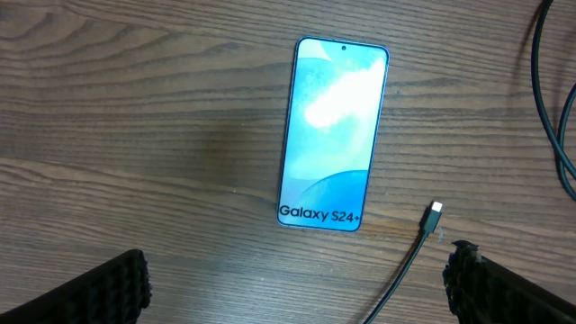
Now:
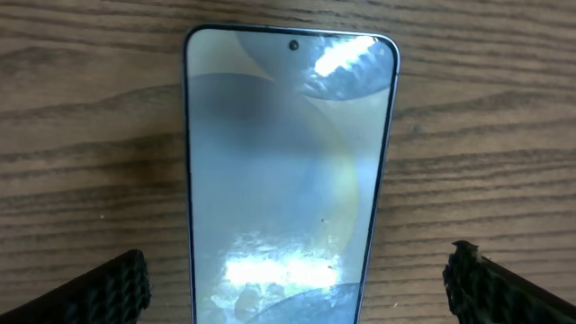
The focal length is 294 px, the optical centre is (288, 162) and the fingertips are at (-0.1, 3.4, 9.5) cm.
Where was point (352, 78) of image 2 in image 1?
[368, 64]
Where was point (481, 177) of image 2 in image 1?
[431, 121]
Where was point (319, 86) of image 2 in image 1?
[353, 67]
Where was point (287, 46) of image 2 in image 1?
[341, 48]
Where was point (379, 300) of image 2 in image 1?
[378, 189]
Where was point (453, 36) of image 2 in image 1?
[415, 50]
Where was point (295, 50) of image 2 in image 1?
[344, 50]
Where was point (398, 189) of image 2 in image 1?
[388, 123]
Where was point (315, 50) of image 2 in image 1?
[353, 51]
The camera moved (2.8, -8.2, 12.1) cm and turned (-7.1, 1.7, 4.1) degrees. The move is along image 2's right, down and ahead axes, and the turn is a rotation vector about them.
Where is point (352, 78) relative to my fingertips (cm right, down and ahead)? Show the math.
Match in image 1: (368, 64)
Lens distortion: small
Corrected for the turn = (368, 64) rotated by (7.1, -1.7, -4.1) degrees = (354, 17)
Shift in y = 17 − 78 = -61 px
Pixels from centre = 17 − 162 = -145 px
Depth = (focal length × move down − pixels from centre × move ahead) ÷ shift = (294 × (-8.2) − (-145) × 12.1) ÷ (-61) = (-2410.8 − (-1754.5)) ÷ (-61) = -656.3 ÷ (-61) = 10.8 cm
Right of the camera = (x − centre x) × depth ÷ focal length = (352 − 288) × 10.8 ÷ 294 = 2.4 cm
Down from the camera = (y − centre y) × depth ÷ focal length = (78 − 162) × 10.8 ÷ 294 = -3.1 cm
From the fingertips = (right, down, depth) − fingertips = (2.4, -3.1, 10.8) − (-0.1, 3.4, 9.5) = (2.5, -6.5, 1.3) cm
Between the fingers? no
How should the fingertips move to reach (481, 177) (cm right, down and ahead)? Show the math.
Match in image 1: (431, 121)
Lens distortion: small
Corrected for the turn = (431, 121) rotated by (7.1, -1.7, -4.1) degrees = (419, 74)
Shift in y = 74 − 177 = -103 px
Pixels from centre = 74 − 162 = -88 px
Depth = (focal length × move down − pixels from centre × move ahead) ÷ shift = (294 × (-8.2) − (-88) × 12.1) ÷ (-103) = (-2410.8 − (-1064.8)) ÷ (-103) = -1346 ÷ (-103) = 13.1 cm
Right of the camera = (x − centre x) × depth ÷ focal length = (481 − 288) × 13.1 ÷ 294 = 8.6 cm
Down from the camera = (y − centre y) × depth ÷ focal length = (177 − 162) × 13.1 ÷ 294 = 0.7 cm
From the fingertips = (right, down, depth) − fingertips = (8.6, 0.7, 13.1) − (-0.1, 3.4, 9.5) = (8.7, -2.7, 3.6) cm
Between the fingers? no
